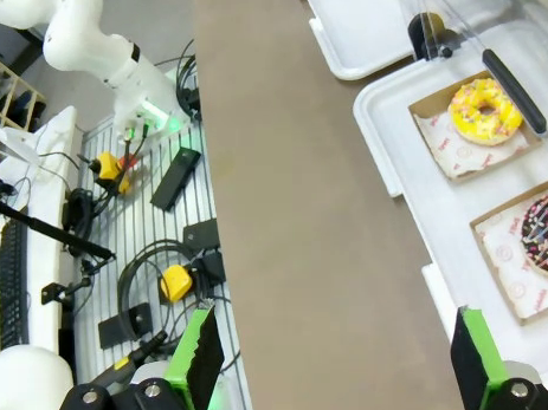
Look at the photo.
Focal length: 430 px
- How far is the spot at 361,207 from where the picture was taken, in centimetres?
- 54.3 cm.
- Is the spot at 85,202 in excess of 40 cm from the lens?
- Yes.
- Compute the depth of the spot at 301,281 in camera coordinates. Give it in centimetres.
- 54.5 cm.
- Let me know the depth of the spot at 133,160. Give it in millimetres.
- 990 mm.
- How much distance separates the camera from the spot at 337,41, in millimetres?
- 671 mm.
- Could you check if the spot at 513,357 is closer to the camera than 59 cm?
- Yes.
